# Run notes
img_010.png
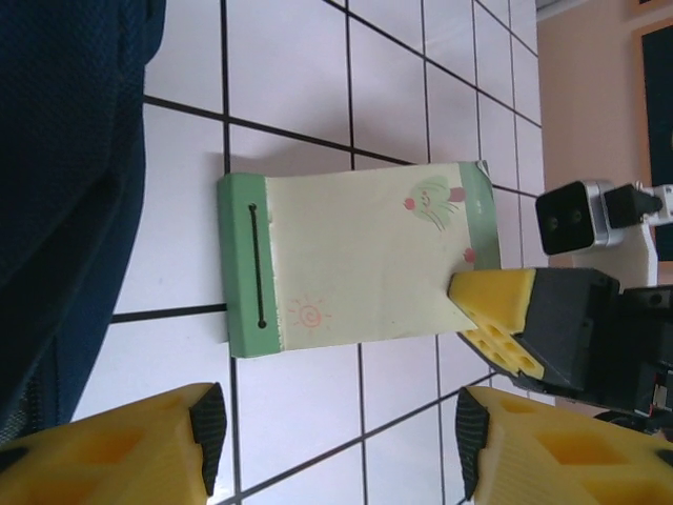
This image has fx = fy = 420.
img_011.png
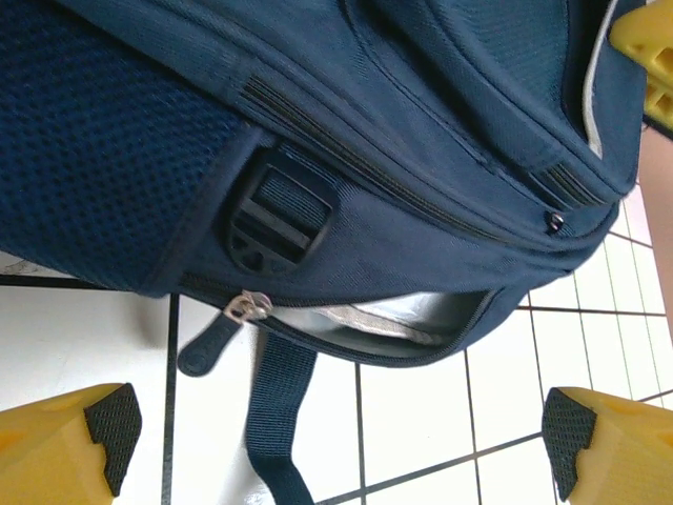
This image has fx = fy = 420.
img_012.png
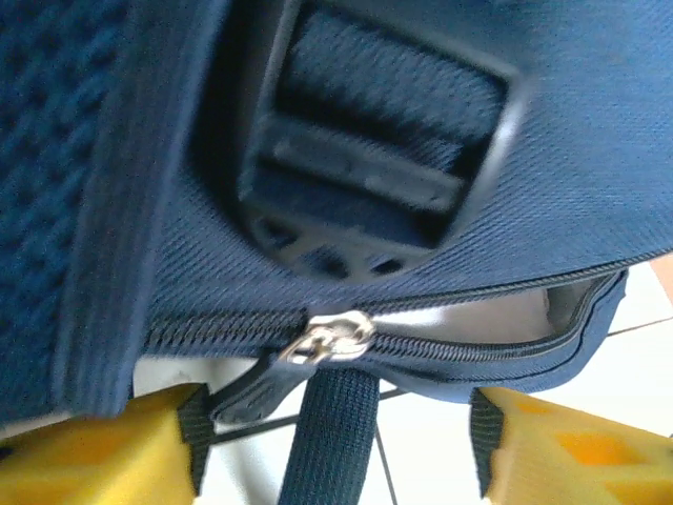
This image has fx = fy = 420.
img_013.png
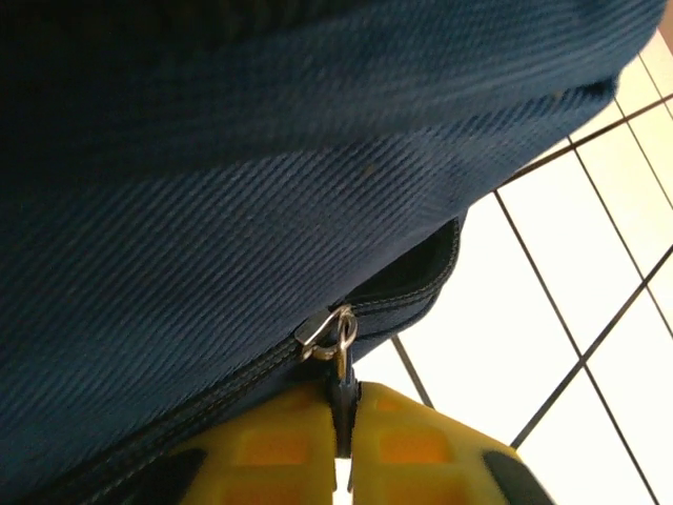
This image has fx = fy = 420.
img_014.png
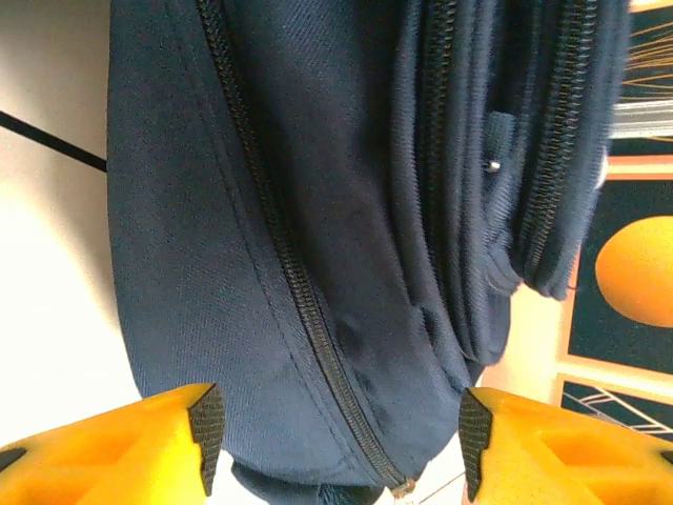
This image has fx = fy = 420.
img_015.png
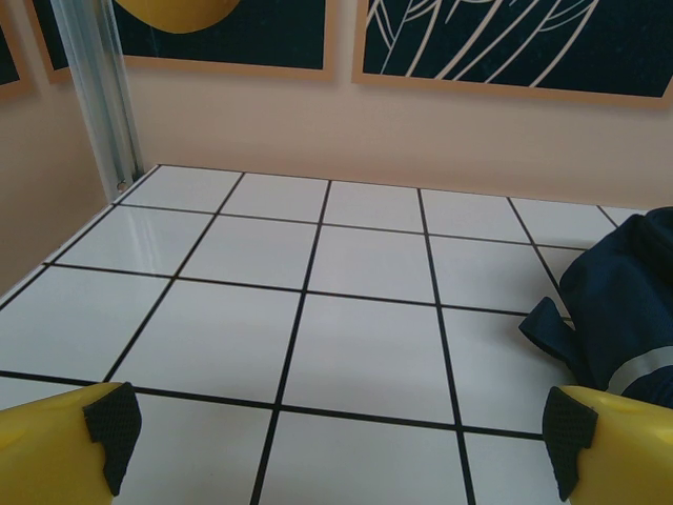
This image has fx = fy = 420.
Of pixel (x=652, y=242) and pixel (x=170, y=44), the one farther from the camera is pixel (x=170, y=44).
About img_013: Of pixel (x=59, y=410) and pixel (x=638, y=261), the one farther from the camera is pixel (x=638, y=261).
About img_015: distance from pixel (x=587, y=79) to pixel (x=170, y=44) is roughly 43 cm
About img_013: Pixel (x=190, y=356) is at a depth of 7 cm.
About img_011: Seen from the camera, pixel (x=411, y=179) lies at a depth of 11 cm.
